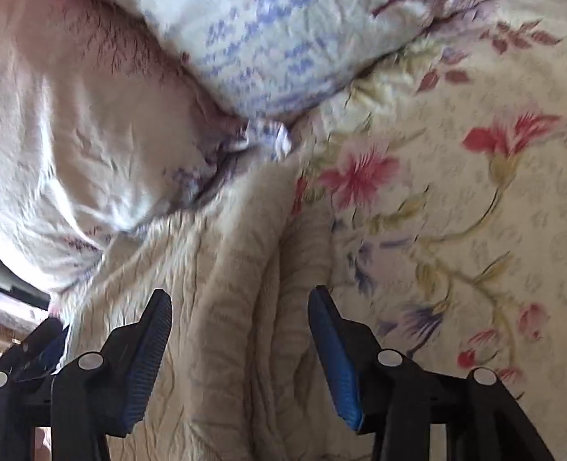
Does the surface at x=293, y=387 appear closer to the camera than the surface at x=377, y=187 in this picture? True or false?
True
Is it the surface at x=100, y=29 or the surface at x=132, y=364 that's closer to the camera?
The surface at x=132, y=364 sits closer.
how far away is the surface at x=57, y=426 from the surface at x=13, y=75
About 259 mm apart.
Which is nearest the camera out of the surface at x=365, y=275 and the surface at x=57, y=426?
It looks like the surface at x=57, y=426 is nearer.
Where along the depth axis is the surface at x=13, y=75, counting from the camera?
About 174 mm from the camera.
